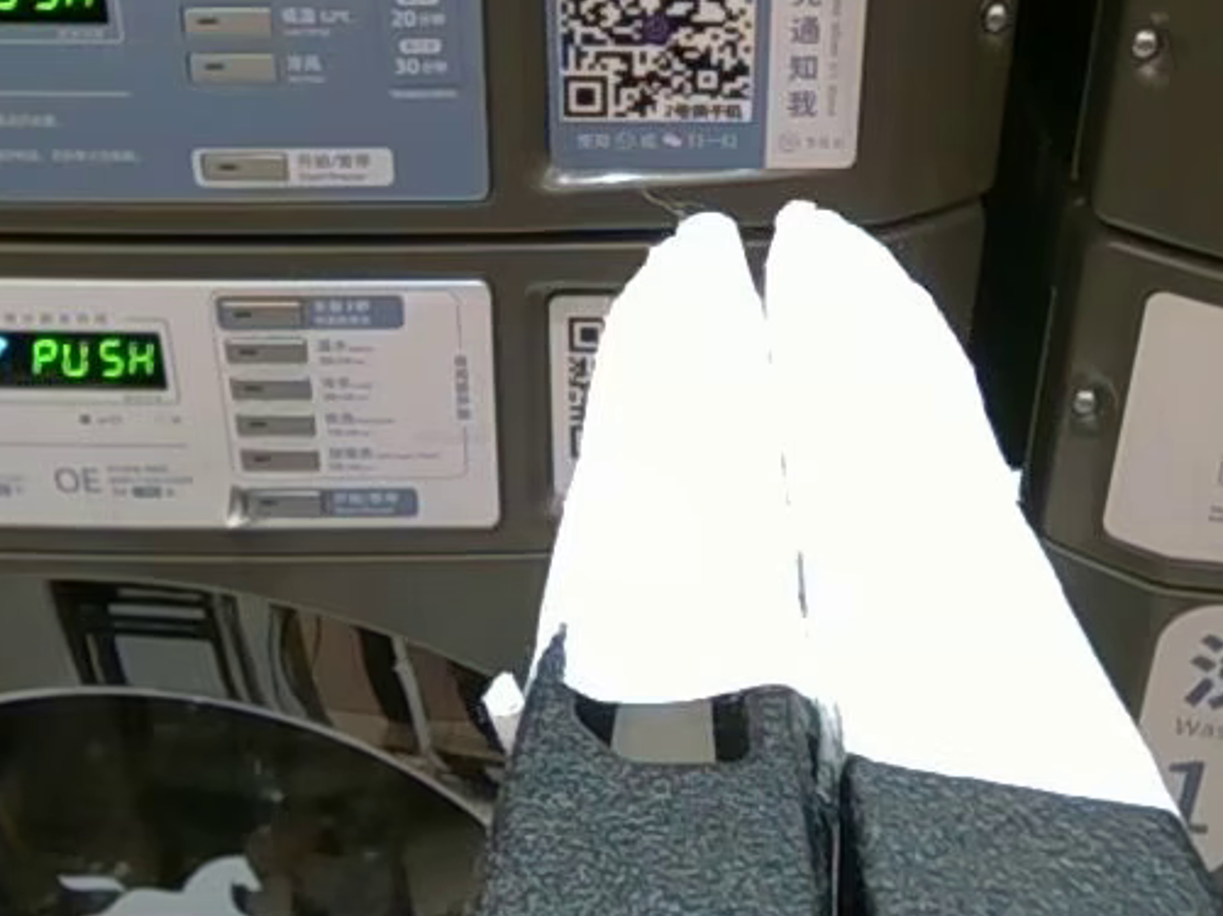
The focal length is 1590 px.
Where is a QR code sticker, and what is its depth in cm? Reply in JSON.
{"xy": [660, 15], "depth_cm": 49.4}
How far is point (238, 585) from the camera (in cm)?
60.2
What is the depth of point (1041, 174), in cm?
58.9
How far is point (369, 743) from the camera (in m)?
0.662
